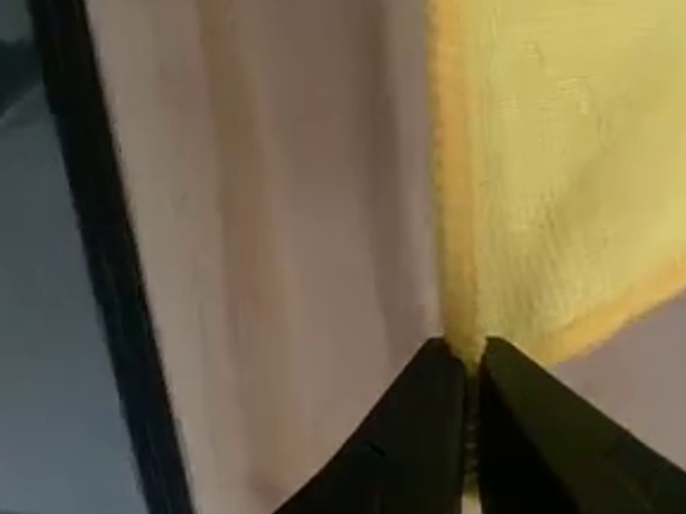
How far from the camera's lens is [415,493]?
64 mm

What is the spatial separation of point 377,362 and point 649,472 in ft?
0.552

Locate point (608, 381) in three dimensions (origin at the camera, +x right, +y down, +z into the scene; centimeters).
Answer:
(7.3, 3.4, 20.6)

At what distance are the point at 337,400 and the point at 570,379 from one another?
7.3 cm

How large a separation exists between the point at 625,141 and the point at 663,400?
7.8cm

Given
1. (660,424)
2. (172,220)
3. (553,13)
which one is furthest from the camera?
(172,220)

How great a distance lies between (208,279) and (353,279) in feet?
0.163

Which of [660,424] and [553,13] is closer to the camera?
[553,13]

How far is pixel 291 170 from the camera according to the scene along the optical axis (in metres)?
0.225

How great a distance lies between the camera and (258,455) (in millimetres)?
260

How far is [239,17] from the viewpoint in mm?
218

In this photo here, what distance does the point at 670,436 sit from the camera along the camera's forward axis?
204mm

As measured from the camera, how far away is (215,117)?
230 mm

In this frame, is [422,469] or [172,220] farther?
[172,220]

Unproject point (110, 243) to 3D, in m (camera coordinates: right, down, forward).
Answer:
(-0.076, -0.004, 0.259)

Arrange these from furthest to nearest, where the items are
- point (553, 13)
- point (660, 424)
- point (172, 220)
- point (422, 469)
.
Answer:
point (172, 220)
point (660, 424)
point (553, 13)
point (422, 469)

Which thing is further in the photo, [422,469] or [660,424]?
[660,424]

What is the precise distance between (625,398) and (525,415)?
142mm

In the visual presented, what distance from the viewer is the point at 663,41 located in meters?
0.163

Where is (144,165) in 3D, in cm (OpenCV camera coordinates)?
(-6.1, -2.9, 24.5)

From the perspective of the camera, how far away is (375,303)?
0.745ft

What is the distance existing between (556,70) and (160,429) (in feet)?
0.607

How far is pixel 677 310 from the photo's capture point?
0.635 feet
